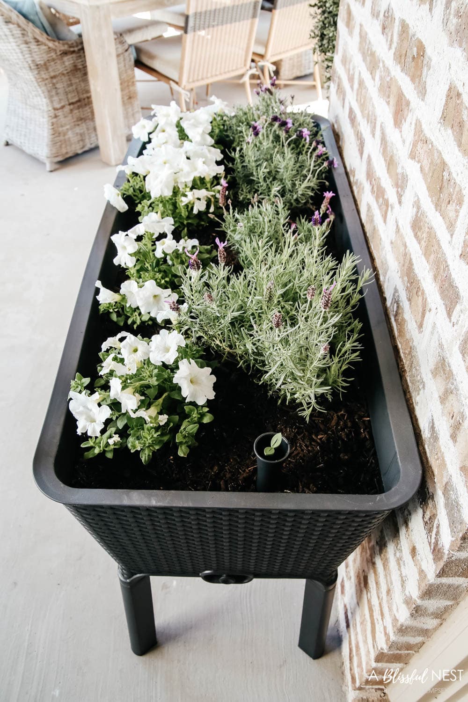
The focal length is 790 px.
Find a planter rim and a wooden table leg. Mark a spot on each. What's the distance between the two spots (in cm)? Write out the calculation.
Planter rim: pixel (221, 497), depth ≈ 100.1 cm
Wooden table leg: pixel (104, 81), depth ≈ 264.5 cm
Offset across the image ≈ 116.6 cm
Depth offset = 264.5 − 100.1 = 164.4 cm
Straight-line distance = √(offset across the image² + depth offset²) = √(116.6² + 164.4²) = 201.6 cm
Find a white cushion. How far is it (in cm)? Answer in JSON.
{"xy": [133, 29], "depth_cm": 283.2}
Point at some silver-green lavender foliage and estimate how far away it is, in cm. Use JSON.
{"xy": [281, 304], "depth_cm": 120.4}
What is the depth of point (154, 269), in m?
1.348
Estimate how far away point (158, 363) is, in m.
1.122
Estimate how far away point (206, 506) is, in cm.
99.5
